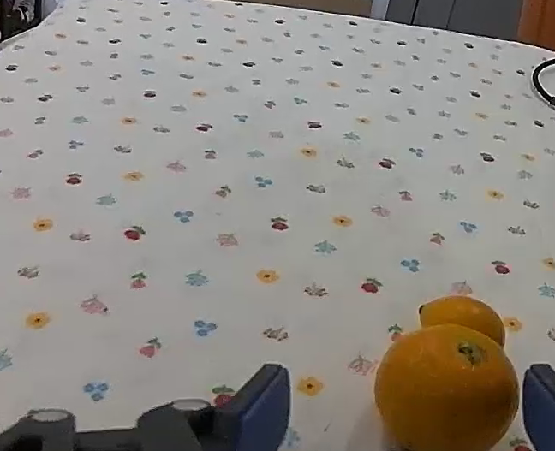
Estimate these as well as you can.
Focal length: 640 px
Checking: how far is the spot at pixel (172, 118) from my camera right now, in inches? I'd say 11.8 inches.
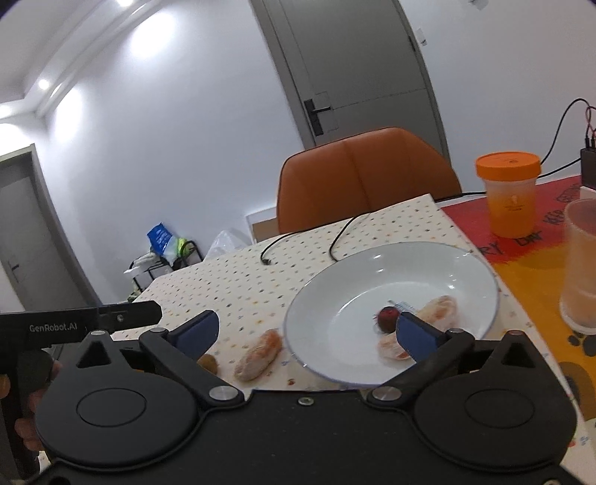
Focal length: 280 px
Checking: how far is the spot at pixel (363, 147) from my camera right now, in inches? I'd say 26.6 inches.
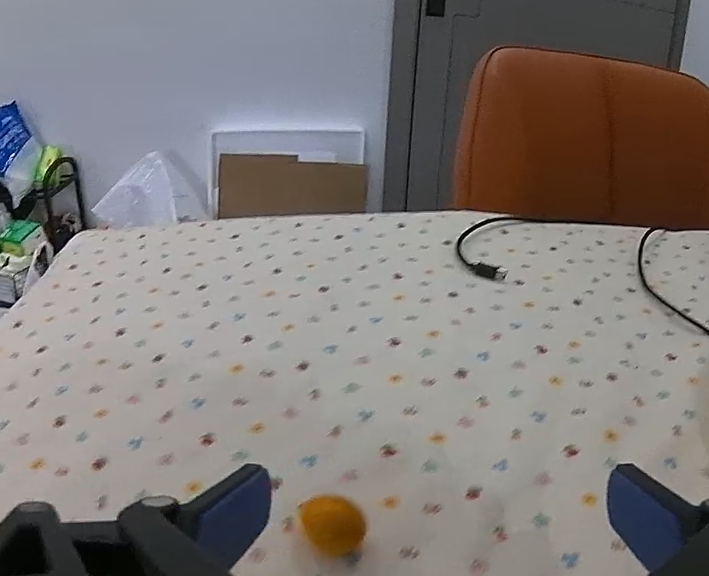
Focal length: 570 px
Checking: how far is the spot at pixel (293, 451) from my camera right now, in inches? I'd say 9.9 inches.
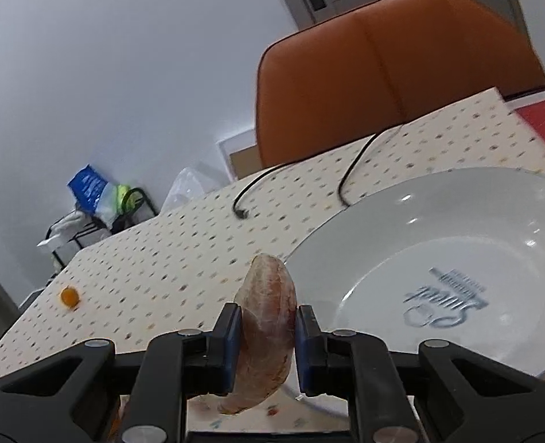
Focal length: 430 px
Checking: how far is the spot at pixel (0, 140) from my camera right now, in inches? I'd say 79.4 inches.
